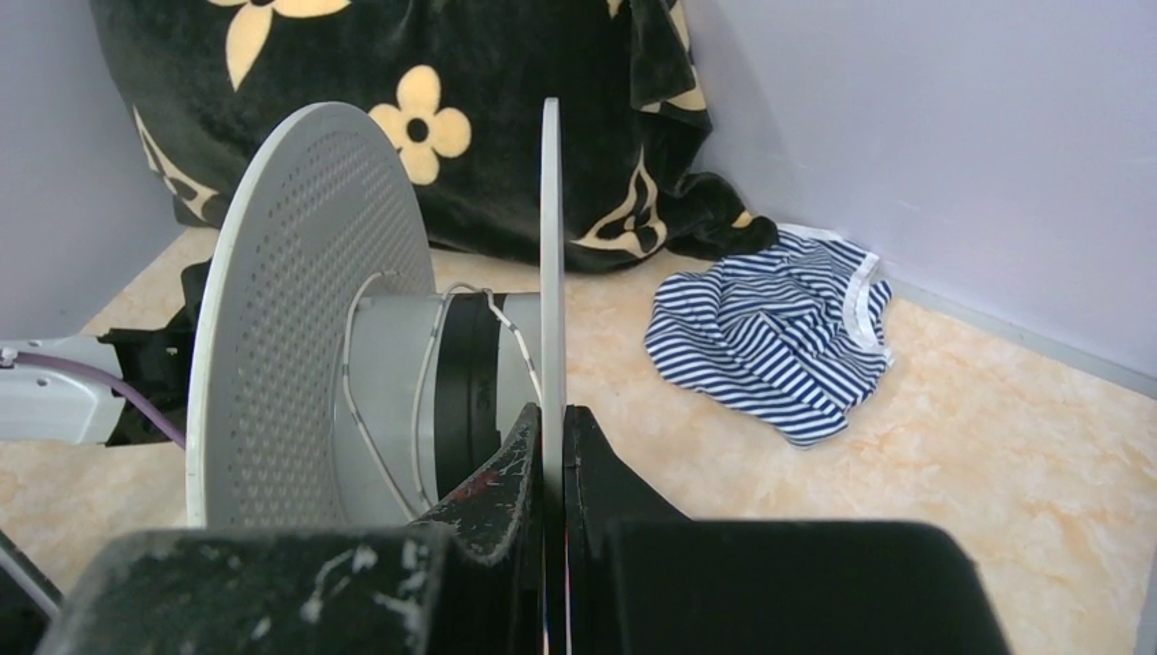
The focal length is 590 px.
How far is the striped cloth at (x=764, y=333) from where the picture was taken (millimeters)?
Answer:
574 millimeters
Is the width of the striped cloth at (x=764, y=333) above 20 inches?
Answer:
Nope
